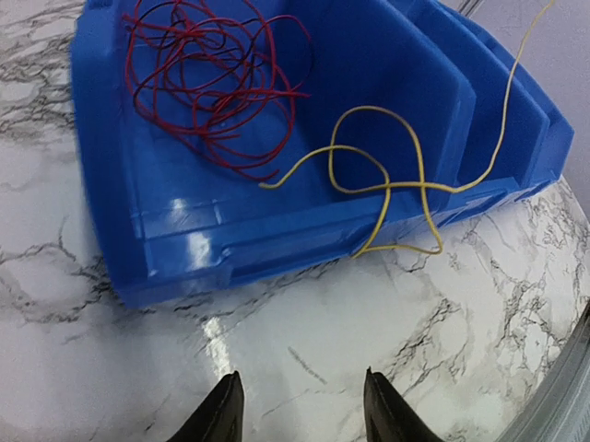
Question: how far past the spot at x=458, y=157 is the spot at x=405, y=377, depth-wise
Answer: 2.6 centimetres

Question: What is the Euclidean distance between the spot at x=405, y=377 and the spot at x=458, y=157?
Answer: 13.0 centimetres

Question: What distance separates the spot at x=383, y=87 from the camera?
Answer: 15.4 centimetres

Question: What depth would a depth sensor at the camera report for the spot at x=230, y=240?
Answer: 10.5 centimetres

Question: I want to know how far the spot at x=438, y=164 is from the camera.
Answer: 13.5 centimetres

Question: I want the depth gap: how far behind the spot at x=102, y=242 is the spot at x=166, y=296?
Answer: 3.7 centimetres

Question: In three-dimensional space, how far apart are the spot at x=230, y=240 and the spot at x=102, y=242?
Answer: 4.3 centimetres

